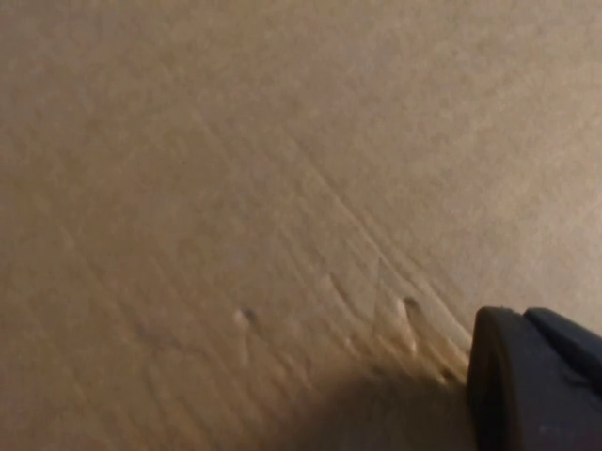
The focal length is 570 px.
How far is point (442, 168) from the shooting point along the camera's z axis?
102 mm

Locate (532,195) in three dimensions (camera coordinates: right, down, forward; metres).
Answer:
(0.041, -0.006, 0.104)

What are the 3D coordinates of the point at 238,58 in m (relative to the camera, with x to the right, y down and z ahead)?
(-0.012, -0.031, 0.102)

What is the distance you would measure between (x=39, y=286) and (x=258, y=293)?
0.096 feet

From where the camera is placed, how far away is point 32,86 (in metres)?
0.090

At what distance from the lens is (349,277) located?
0.289 feet

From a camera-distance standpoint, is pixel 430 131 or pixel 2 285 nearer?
pixel 2 285

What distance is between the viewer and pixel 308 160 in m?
0.096

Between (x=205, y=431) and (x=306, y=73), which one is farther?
(x=306, y=73)

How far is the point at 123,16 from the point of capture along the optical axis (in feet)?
0.331

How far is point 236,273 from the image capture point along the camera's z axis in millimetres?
84

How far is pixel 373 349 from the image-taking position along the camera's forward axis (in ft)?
0.275

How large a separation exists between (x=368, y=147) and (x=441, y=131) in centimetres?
1.6

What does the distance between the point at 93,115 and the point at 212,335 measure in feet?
0.132

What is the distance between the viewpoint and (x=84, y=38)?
3.81 inches

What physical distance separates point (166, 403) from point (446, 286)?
0.152 ft

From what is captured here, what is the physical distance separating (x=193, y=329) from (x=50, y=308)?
19 millimetres

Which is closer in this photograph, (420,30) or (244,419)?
(244,419)

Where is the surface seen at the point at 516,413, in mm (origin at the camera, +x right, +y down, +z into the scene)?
(24, 21, 66)

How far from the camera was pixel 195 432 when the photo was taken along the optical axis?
73 mm
